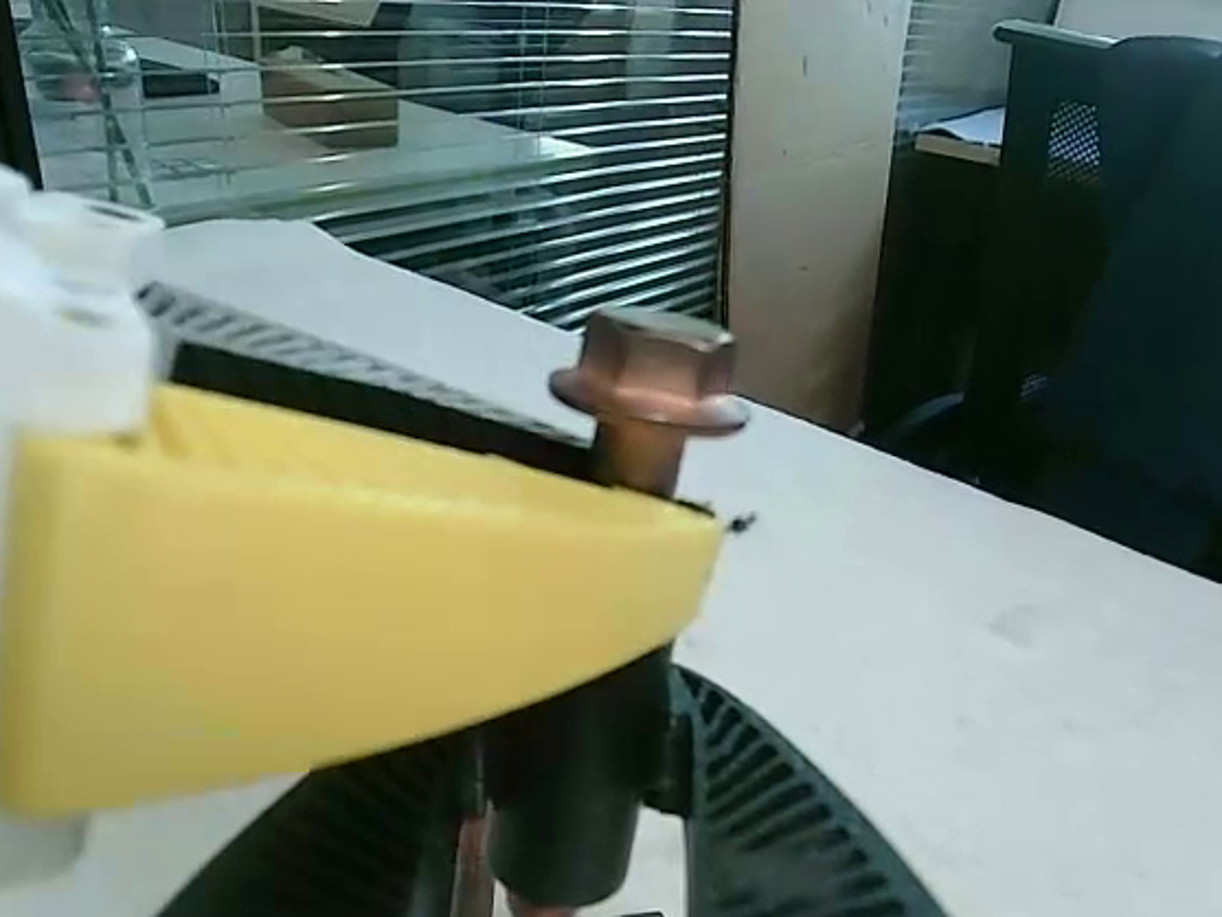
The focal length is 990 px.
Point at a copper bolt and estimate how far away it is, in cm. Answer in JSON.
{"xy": [650, 378], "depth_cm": 10.3}
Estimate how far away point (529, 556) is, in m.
0.078
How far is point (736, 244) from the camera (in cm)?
158.6
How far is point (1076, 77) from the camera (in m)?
0.558
